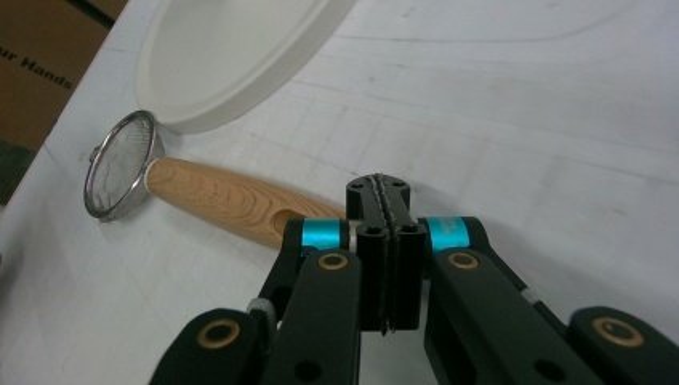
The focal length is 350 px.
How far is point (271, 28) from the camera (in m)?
0.172
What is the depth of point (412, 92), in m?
0.123
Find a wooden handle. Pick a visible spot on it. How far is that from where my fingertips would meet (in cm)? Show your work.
Where the fingertips would meet: pixel (366, 212), depth: about 11.2 cm
Wooden handle: pixel (249, 206), depth: about 13.0 cm
Forward = object depth - fingertip depth = 13.0 - 11.2 = 1.8 cm
Right of the fingertips: about -4.2 cm
Down from the fingertips: about -0.1 cm
Total distance = sqrt(forward^2 + right^2 + down^2) = sqrt(1.8^2 + (-4.2)^2 + (-0.1)^2) = 4.6 cm
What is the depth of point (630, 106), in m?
0.085
